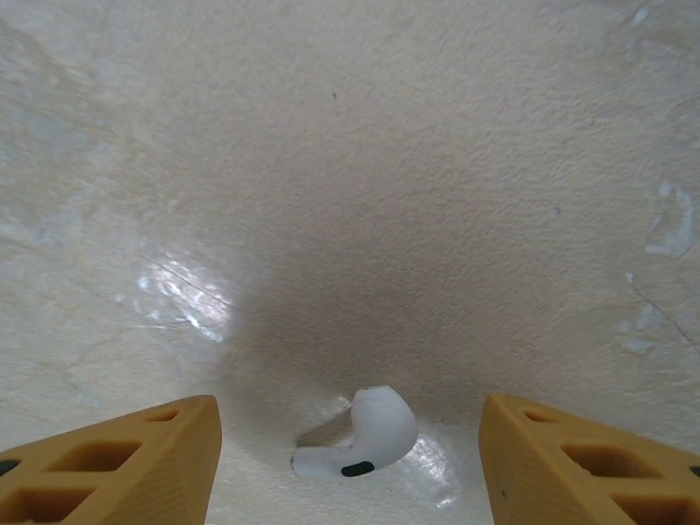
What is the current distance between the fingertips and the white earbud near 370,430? 0.2 inches
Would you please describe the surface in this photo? It is a beige, slightly textured and shiny surface with some pale, marble-like markings.
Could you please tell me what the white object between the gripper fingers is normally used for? It is normally worn in the ear to listen to audio.
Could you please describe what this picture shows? A single white wireless earbud with a dark oval patch lies on a shiny beige surface, between two yellow-orange gripper fingers at the lower edges of the picture.
